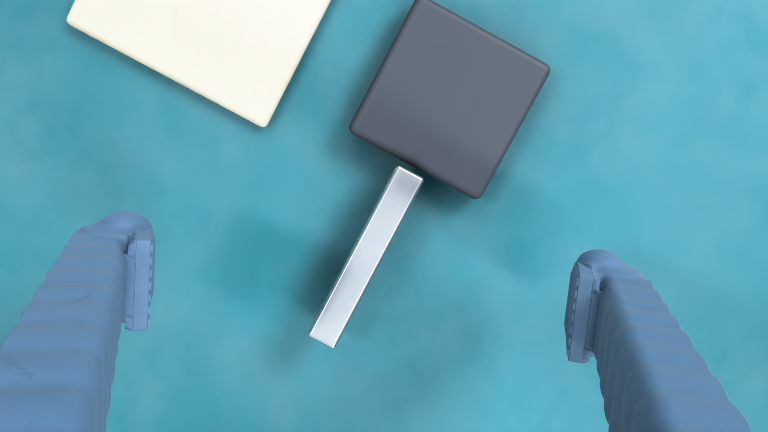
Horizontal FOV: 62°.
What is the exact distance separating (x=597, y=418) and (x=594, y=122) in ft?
0.56

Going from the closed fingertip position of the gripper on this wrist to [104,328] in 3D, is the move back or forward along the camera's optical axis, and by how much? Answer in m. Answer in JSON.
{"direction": "back", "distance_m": 0.136}

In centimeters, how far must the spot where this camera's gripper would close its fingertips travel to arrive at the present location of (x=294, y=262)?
6.9

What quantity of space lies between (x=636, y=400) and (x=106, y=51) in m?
0.32

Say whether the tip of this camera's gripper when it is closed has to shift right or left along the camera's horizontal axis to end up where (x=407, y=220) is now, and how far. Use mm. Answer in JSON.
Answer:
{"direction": "right", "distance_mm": 22}

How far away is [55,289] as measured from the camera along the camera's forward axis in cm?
18.4

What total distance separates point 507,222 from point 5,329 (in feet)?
0.95

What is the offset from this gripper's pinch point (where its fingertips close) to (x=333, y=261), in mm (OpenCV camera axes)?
(-19, -5, 55)

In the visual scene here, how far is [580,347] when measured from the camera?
0.27m

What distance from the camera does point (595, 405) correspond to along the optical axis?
1.199 ft

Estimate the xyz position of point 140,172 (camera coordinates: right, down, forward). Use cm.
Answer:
(-13.5, -2.4, 35.1)

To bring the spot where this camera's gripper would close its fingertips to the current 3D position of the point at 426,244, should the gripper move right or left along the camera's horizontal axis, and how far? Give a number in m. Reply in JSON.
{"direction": "right", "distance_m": 0.033}

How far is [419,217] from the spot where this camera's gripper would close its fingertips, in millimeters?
67

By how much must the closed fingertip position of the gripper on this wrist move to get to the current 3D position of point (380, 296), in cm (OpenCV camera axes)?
(0.7, 1.5, 5.7)

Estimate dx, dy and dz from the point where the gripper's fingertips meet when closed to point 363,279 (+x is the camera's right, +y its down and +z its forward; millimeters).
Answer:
(-1, 2, 24)

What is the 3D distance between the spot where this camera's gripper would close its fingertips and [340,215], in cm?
6.2

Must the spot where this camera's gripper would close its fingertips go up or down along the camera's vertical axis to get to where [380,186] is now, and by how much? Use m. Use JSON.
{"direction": "up", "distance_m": 0.046}

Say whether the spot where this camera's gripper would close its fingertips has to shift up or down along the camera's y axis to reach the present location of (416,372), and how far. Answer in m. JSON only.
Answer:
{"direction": "down", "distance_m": 0.059}

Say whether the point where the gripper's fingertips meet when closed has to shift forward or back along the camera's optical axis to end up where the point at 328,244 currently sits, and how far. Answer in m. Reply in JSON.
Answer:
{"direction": "forward", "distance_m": 0.054}

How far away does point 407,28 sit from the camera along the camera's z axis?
32.6 centimetres
